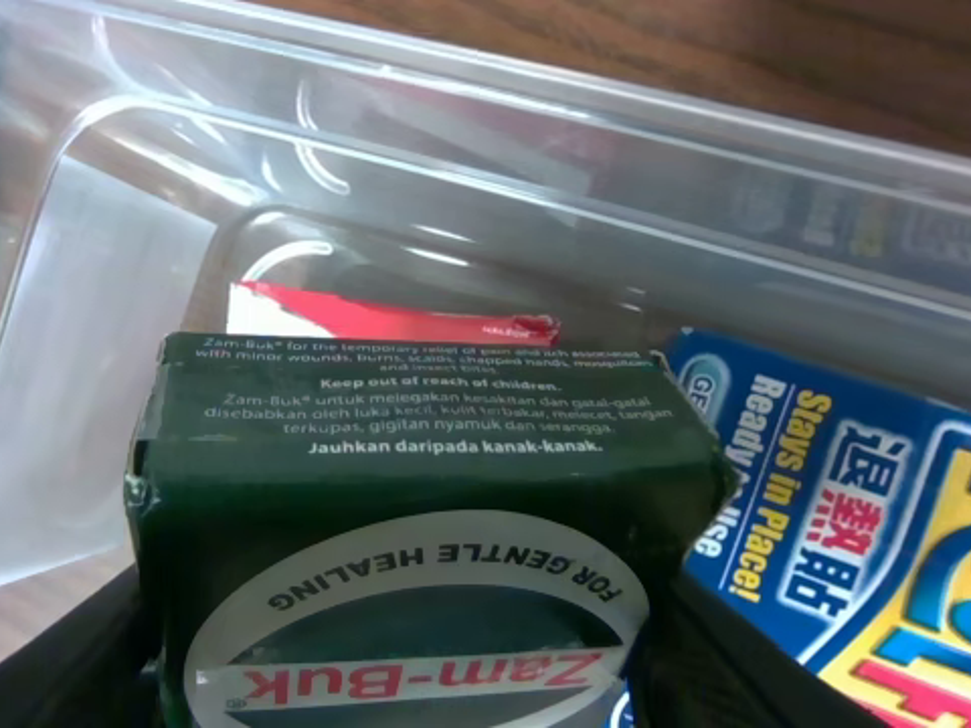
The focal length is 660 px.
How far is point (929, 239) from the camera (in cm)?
14.8
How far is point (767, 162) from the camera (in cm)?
15.5
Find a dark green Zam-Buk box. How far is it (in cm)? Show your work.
Pixel: (425, 456)
Edges: (132, 530), (702, 530)
Span in pixels = 702 − 132 = 570 px
Actual span ≈ 6.3 cm
Distance from the camera = focal length × actual span ÷ span in pixels = 660 × 6.3 ÷ 570 = 7.3 cm
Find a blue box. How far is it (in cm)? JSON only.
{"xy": [901, 547], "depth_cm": 12.3}
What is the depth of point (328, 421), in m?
0.07
